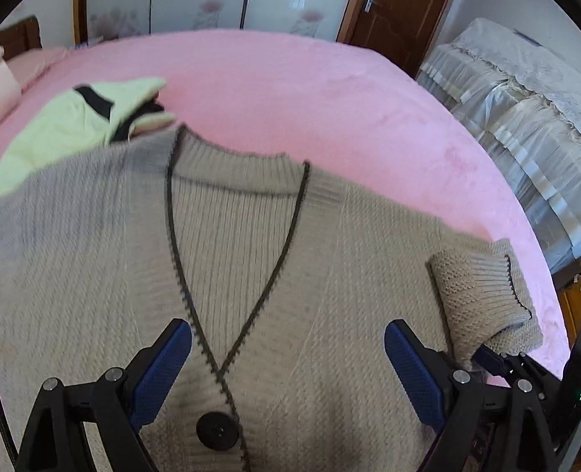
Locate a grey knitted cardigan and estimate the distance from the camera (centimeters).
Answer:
[244, 261], 21.3 centimeters

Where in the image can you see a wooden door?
[394,9]

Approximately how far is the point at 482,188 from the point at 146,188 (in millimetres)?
553

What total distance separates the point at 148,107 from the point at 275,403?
1.276ft

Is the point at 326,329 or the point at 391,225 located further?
the point at 391,225

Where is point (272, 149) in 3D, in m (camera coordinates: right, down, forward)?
(-0.024, -0.113, 0.317)

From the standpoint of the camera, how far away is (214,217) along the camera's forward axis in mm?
233

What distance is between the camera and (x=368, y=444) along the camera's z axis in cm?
13.7

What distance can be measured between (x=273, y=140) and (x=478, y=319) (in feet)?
1.079

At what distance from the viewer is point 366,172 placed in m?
0.325

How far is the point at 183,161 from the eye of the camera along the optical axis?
0.245 metres

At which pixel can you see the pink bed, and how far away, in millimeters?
(306, 91), 469 millimeters

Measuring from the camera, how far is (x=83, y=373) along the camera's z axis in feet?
0.405

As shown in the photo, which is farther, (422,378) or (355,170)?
(355,170)

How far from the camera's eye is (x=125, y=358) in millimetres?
142

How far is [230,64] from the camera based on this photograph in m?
0.530

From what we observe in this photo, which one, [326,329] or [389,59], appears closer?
[326,329]

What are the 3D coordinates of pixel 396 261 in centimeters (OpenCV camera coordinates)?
(10.8, 2.5, 24.1)

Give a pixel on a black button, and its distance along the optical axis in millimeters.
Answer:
[217, 430], 127 millimeters

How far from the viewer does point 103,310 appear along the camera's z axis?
0.158 meters

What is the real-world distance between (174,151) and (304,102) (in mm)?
294
